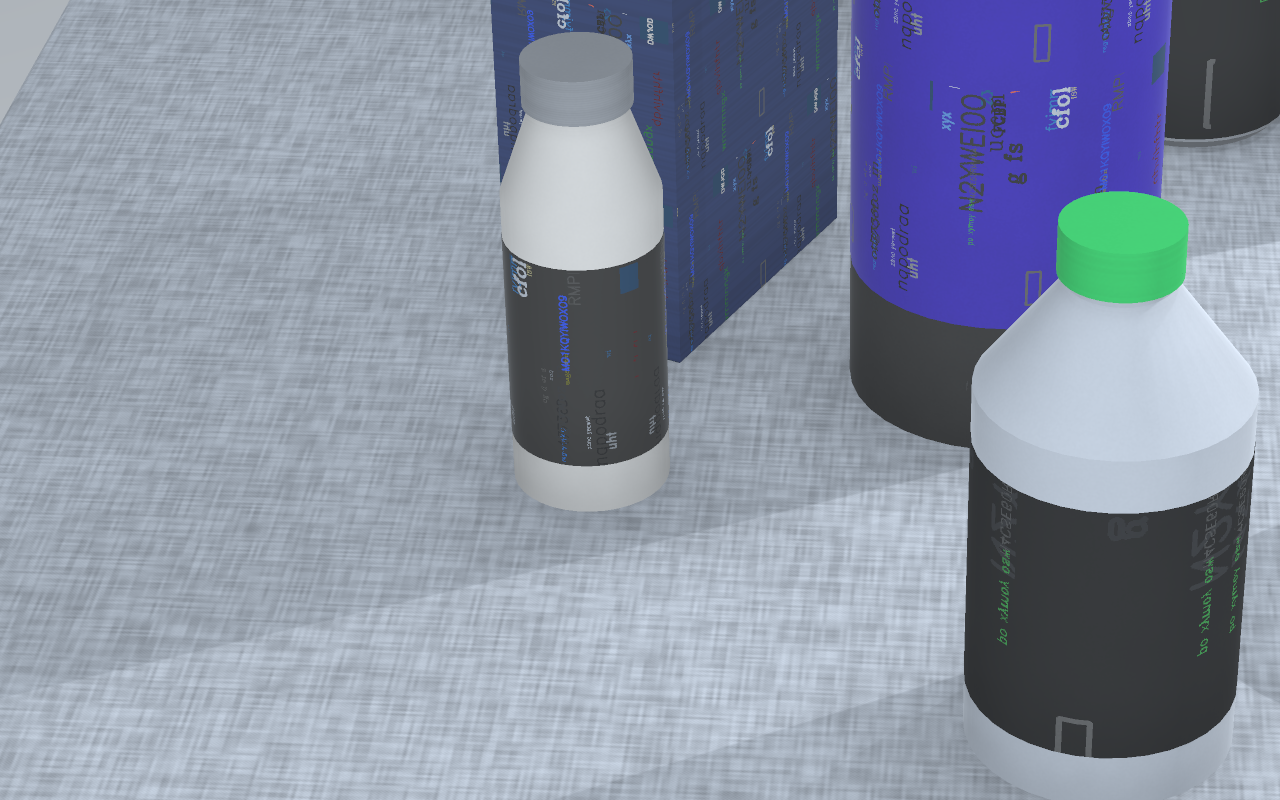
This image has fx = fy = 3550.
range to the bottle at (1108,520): 82cm.
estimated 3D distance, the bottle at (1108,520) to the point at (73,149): 48cm.
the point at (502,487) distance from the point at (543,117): 12cm.
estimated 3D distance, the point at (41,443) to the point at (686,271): 19cm.
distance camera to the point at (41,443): 102cm.
